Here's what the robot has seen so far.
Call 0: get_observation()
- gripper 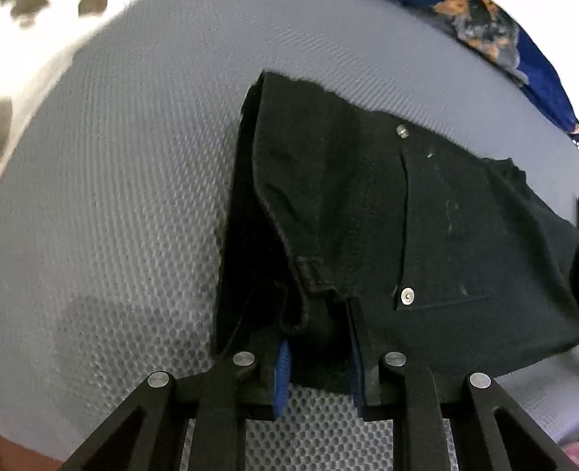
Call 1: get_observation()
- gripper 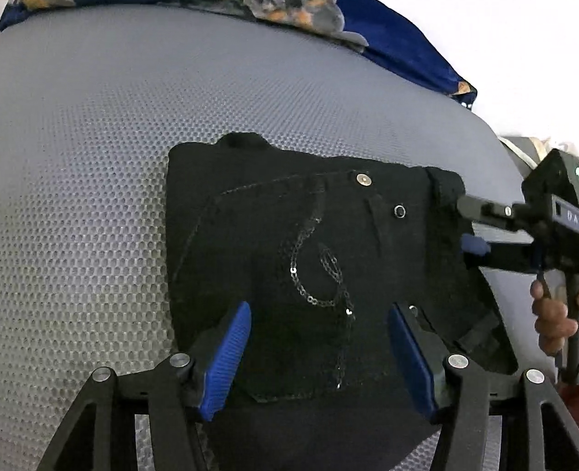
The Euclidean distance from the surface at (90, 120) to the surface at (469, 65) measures 80.1 cm.
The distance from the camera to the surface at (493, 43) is 45.5 cm.
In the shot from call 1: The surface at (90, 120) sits 18.2 cm from the camera.
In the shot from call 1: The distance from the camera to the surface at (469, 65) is 52.8 cm.
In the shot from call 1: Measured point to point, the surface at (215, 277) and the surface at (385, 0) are 60.4 cm apart.
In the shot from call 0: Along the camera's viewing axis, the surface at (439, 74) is 30.0 cm out.
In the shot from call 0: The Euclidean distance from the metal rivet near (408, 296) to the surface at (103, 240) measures 18.2 cm.
